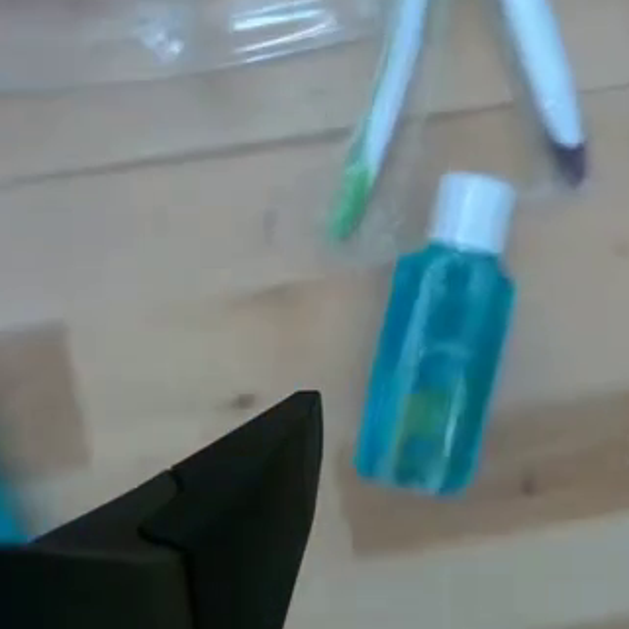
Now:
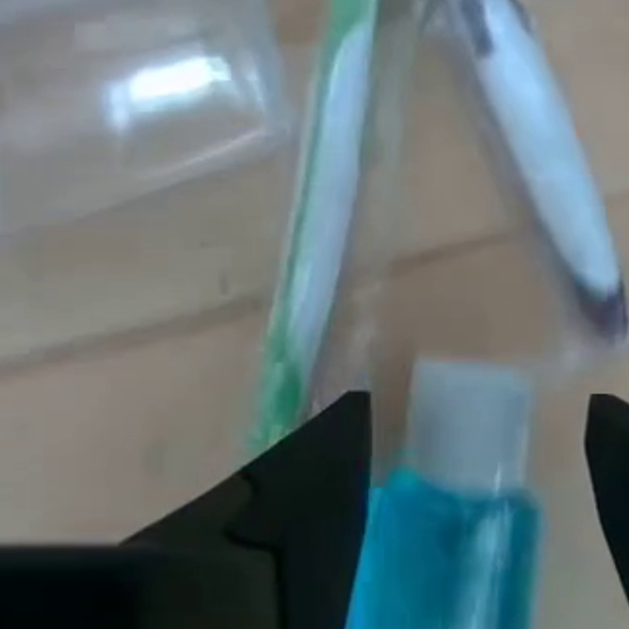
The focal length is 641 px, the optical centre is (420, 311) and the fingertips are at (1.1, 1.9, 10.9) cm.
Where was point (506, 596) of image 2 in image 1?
[486, 330]
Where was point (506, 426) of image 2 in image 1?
[497, 213]
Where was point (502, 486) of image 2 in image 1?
[490, 250]
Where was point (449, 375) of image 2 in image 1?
[462, 180]
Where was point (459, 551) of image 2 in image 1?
[458, 290]
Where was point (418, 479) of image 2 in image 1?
[435, 242]
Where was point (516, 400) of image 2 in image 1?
[505, 200]
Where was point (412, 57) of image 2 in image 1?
out of view
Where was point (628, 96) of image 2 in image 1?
[599, 19]
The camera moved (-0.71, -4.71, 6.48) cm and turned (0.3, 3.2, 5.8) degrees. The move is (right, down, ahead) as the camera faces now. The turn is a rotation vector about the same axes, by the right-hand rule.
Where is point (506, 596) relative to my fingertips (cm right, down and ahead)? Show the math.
Same point in image 1: (486, 330)
Lens distortion: small
Corrected for the turn = (486, 330) rotated by (-0.3, -3.2, -5.8) degrees = (452, 328)
Parallax in y = 328 - 596 = -268 px
Pixels from centre = 328 - 311 = 17 px
Depth = (focal length × move down - pixels from centre × move ahead) / parallax = (641 × (-4.71) - 17 × 6.48) / (-268) = (-3019.11 - 110.16) / (-268) = -3129.27 / (-268) = 11.7 cm
Right of the camera = (x - centre x) × depth / focal length = (506 - 420) × 11.7 / 641 = 1.6 cm
Down from the camera = (y - centre y) × depth / focal length = (596 - 311) × 11.7 / 641 = 5.2 cm
From the fingertips = (right, down, depth) - fingertips = (1.6, 5.2, 11.7) - (1.1, 1.9, 10.9) = (0.5, 3.3, 0.8) cm
Between the fingers? no
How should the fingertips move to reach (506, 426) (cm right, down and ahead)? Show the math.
Same point in image 1: (497, 213)
Lens distortion: small
Corrected for the turn = (497, 213) rotated by (-0.3, -3.2, -5.8) degrees = (451, 211)
Parallax in y = 211 - 426 = -215 px
Pixels from centre = 211 - 311 = -100 px
Depth = (focal length × move down - pixels from centre × move ahead) / parallax = (641 × (-4.71) - (-100) × 6.48) / (-215) = (-3019.11 - (-648)) / (-215) = -2371.11 / (-215) = 11.0 cm
Right of the camera = (x - centre x) × depth / focal length = (506 - 420) × 11.0 / 641 = 1.5 cm
Down from the camera = (y - centre y) × depth / focal length = (426 - 311) × 11.0 / 641 = 2.0 cm
From the fingertips = (right, down, depth) - fingertips = (1.5, 2.0, 11.0) - (1.1, 1.9, 10.9) = (0.4, 0.1, 0.1) cm
Between the fingers? yes
